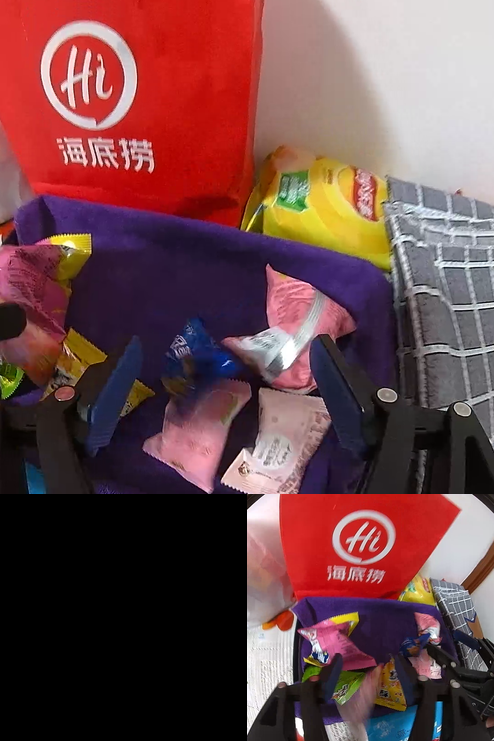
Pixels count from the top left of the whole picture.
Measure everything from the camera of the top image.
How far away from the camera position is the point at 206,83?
0.142m

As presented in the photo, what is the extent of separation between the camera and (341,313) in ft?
0.562

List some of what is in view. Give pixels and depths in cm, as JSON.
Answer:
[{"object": "purple cloth-lined basket", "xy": [175, 263], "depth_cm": 23.1}, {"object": "blue packet", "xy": [193, 355], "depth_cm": 14.7}, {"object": "yellow tea pack", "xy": [331, 208], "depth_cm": 23.8}, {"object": "red tote bag", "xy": [128, 89], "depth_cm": 14.7}, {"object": "grey checked box", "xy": [464, 309], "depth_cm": 19.9}]

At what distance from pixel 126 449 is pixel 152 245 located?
16.5cm

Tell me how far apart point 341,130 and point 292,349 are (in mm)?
237

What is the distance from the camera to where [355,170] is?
10.58 inches

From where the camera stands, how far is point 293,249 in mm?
218

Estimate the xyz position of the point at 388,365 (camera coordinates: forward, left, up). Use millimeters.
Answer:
(159, -96, -77)

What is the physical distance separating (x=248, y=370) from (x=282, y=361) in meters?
0.024

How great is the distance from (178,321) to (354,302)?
13.2 cm

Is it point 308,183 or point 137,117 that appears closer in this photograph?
point 137,117

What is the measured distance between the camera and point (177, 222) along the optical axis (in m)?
0.222

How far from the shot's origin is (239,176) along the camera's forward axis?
0.642 feet

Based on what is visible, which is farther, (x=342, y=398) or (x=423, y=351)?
(x=423, y=351)

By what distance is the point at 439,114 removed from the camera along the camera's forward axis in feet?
0.769

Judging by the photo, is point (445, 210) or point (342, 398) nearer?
point (342, 398)

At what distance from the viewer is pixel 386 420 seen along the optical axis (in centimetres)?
6.0

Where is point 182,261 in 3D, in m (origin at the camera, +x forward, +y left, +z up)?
(0.231, 0.054, -0.012)
